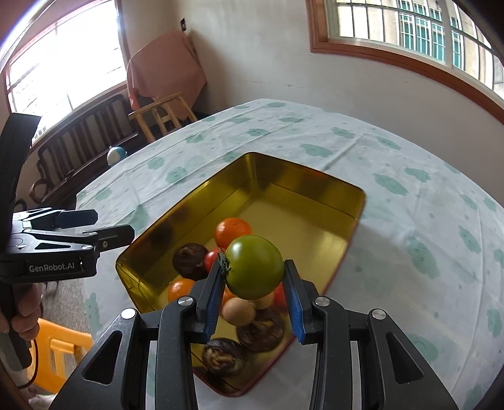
Before the grasp: does the green tomato at [254, 261] fit within a 4 cm grip aperture? Answer yes or no. yes
closest to cam between the wooden stool at [165, 101] and the gold tin tray? Answer in a sentence. Comparing how far the wooden stool at [165, 101] and the gold tin tray are from the camera, the nearer is the gold tin tray.
Which of the two, the small red tomato at [279, 299] or the green tomato at [254, 261], is further from the camera? Answer in a sentence. Comparing how far the small red tomato at [279, 299] and the green tomato at [254, 261] are from the camera, the farther is the small red tomato.
